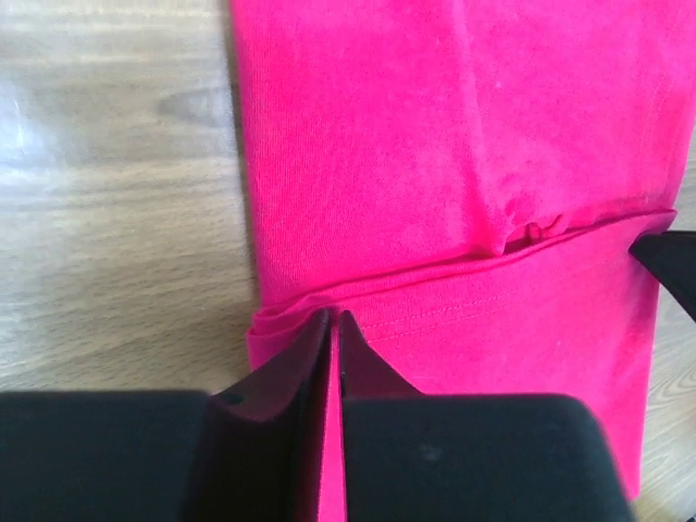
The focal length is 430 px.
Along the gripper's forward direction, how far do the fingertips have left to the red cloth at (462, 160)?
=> The fingertips would come level with the red cloth at (462, 160) after a forward move of 5.0 cm.
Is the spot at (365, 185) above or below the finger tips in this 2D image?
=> In the 2D image, the spot at (365, 185) is above the finger tips.
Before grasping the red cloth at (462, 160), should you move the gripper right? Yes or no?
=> Yes
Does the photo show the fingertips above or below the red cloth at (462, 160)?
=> The fingertips appear below the red cloth at (462, 160) in the photo.
